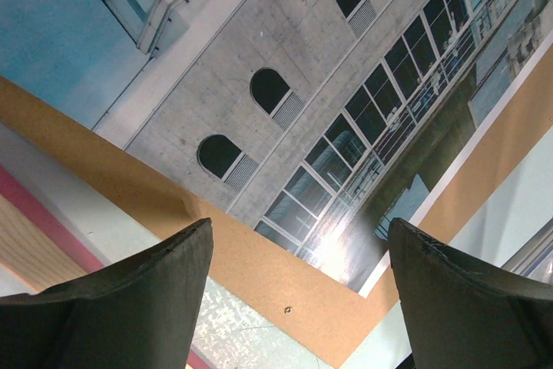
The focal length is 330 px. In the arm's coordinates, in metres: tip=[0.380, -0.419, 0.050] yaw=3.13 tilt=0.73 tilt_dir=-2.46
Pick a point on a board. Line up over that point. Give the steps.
Board: pixel (281, 276)
Where the gripper would land: (265, 200)
Offset right in the image ≈ 0.010 m
Offset up in the image ≈ -0.056 m
Image right, in the arm's axes = (cos(yaw), sin(yaw)) = (cos(3.13), sin(3.13)) = (-1.000, 0.012)
Image up, in the arm's axes = (-sin(yaw), cos(yaw)) = (-0.012, -1.000)
Move = offset right × image right + offset up × image up = 0.010 × (-1.000, 0.012) + (-0.056) × (-0.012, -1.000) = (-0.009, 0.056) m
Goal = tip + move = (0.380, -0.419) + (-0.009, 0.056) = (0.371, -0.363) m
Length of the move = √((-0.009)² + 0.056²) = 0.057 m
Lined up before moving (within 0.02 m)? 0.057 ≥ 0.02, so no
